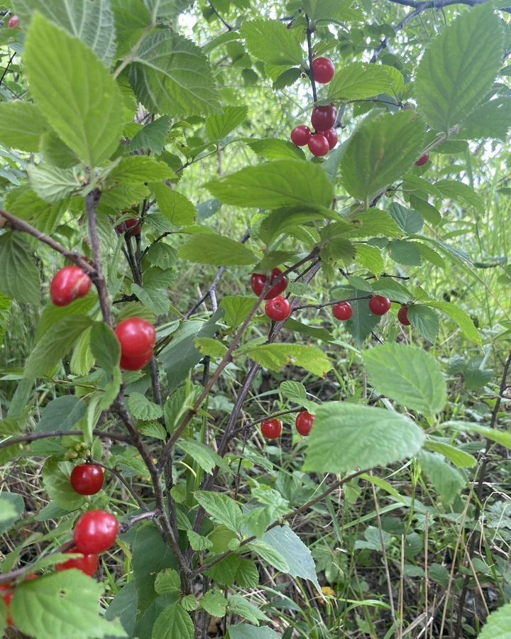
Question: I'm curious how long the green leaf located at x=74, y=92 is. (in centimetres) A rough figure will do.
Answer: Around 4 centimetres

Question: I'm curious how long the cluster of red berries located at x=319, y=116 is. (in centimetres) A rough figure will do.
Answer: Around 5 centimetres

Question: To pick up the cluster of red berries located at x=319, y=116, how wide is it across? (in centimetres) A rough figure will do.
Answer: Around 2 centimetres

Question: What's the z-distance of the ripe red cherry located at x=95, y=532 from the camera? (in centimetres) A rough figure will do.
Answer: Around 19 centimetres

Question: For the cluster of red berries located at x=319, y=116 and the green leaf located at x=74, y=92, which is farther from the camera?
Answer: The cluster of red berries

